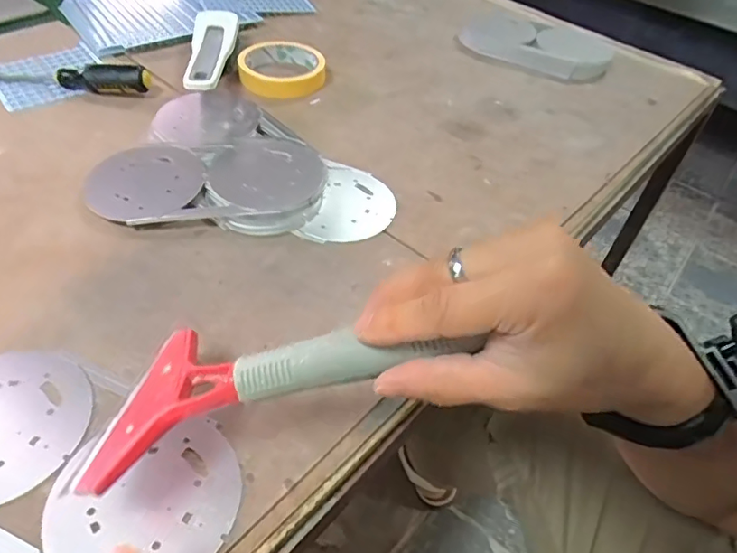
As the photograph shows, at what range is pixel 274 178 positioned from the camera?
450 mm

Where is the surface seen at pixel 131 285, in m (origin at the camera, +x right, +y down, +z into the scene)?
(-0.170, 0.007, 0.374)

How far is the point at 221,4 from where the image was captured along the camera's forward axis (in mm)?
706

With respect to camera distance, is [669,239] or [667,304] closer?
[667,304]

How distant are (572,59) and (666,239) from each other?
43.99 inches

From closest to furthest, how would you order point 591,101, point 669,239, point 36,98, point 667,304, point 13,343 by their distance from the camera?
1. point 13,343
2. point 36,98
3. point 591,101
4. point 667,304
5. point 669,239

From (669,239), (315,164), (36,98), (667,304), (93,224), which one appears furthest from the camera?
(669,239)

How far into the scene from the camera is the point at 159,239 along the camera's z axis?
407mm

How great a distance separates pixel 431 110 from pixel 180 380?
0.419 m

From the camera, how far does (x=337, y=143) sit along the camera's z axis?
1.671 feet

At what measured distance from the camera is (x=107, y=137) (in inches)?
19.34

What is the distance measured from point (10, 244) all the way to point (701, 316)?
1.455 m

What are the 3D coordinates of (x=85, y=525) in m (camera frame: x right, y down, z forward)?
(-0.142, 0.125, 0.261)

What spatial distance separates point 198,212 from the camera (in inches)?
16.68

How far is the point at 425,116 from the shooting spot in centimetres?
56.5

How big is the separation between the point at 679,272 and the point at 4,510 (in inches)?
61.91

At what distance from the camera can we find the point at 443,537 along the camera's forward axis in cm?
98.7

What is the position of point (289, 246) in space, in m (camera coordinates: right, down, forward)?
(-0.063, -0.024, 0.417)

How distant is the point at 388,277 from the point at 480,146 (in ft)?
0.686

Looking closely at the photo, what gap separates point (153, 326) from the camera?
0.346 metres

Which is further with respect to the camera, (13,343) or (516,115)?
(516,115)

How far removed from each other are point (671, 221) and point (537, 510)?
1457 mm

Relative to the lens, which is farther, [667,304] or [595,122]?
[667,304]
